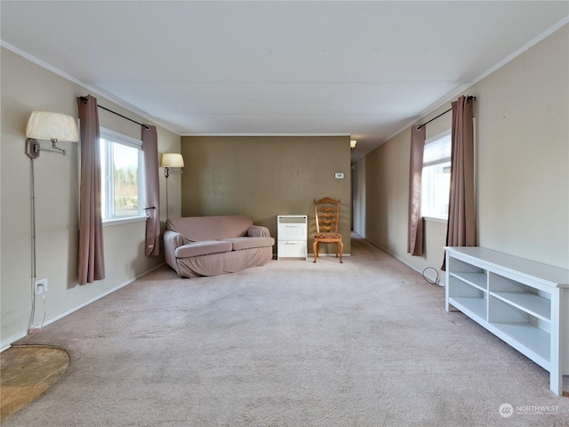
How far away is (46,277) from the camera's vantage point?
8.18ft

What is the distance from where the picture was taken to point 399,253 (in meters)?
5.11

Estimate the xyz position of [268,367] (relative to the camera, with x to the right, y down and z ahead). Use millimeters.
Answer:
(-106, 997, 1808)

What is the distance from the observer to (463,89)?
304 centimetres

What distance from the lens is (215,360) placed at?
6.21 feet

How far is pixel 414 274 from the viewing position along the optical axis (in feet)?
13.4

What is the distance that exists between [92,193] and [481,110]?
398 cm

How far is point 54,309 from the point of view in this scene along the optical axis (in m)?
2.56

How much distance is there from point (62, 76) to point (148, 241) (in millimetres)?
2195

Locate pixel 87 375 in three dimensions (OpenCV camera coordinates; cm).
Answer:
(-122, 101, 174)

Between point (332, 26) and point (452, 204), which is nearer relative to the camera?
point (332, 26)

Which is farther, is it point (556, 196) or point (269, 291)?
point (269, 291)

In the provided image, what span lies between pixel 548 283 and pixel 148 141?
14.6 feet

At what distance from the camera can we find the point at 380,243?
253 inches

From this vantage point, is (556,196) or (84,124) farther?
(84,124)

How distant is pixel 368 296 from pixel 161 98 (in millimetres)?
3388

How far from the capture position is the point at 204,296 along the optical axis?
318 centimetres

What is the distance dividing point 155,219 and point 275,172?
2.37 m

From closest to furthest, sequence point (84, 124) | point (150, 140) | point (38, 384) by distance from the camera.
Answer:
point (38, 384) → point (84, 124) → point (150, 140)

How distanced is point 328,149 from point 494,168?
10.4ft

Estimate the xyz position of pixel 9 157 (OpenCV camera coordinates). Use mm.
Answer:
(-2129, -437, 2164)

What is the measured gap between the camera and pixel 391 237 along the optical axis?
220 inches

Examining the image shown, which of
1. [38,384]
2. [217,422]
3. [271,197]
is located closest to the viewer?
[217,422]
